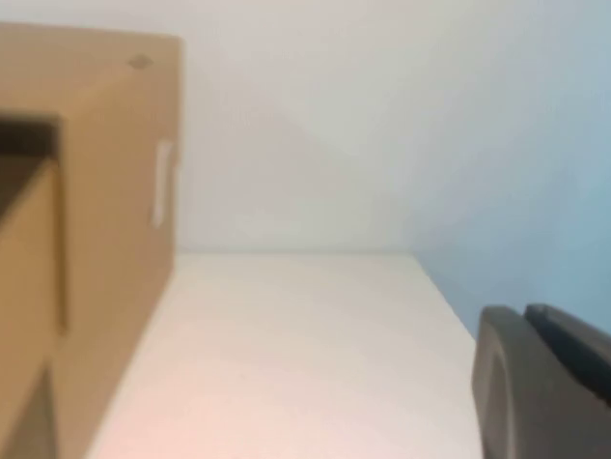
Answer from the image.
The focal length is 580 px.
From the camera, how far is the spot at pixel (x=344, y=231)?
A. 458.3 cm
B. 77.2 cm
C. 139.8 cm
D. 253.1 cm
B
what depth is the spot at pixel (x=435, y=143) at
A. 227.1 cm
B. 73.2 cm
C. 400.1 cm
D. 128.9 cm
B
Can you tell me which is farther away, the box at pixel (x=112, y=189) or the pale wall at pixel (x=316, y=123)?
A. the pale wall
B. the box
A
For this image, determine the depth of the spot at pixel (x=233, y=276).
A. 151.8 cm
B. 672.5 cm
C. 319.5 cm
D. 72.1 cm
D
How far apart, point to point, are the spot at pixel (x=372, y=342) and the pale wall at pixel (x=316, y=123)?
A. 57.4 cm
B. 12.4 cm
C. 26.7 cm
C
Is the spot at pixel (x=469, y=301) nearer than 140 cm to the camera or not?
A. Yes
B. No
A
